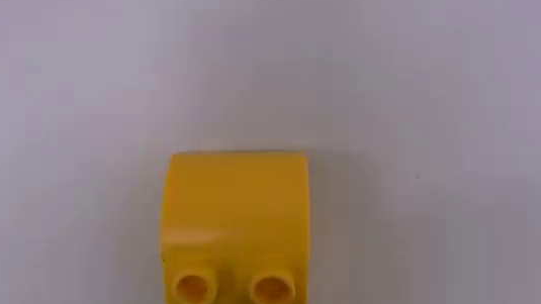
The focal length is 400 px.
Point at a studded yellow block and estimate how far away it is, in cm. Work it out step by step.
Position in the image: (237, 207)
Endpoints: (164, 268), (306, 268)
Span in the image = 306 − 164 = 142 px
True span ≈ 3.0 cm
Depth = focal length × true span / span in the image = 400 × 3.0 / 142 = 8.5 cm
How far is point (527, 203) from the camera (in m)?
0.10
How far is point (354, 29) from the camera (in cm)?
8.6
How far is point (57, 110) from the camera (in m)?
0.09
